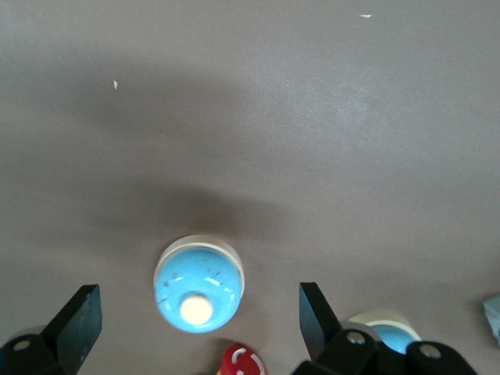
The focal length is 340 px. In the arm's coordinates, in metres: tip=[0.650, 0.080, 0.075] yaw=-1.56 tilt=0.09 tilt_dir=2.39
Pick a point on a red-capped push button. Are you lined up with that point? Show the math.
Red-capped push button: at (240, 359)
Spot straight below the gripper: (212, 230)
Gap right in the picture ≈ 0.020 m
Gap up in the picture ≈ -0.095 m
Picture right, in the arm's axes = (cos(yaw), sin(yaw)) = (cos(-1.56), sin(-1.56)) = (0.011, -1.000)
Picture up, in the arm's axes = (-sin(yaw), cos(yaw)) = (1.000, 0.011)
Move = gap right * picture right + gap up * picture up = 0.020 * (0.011, -1.000) + (-0.095) * (1.000, 0.011) = (-0.095, -0.021) m
Target = tip + move = (0.650, 0.080) + (-0.095, -0.021) = (0.555, 0.059) m
Length of the move = sqrt((-0.095)^2 + (-0.021)^2) = 0.097 m
Lined up (within 0.02 m)? 0.097 >= 0.02, so no
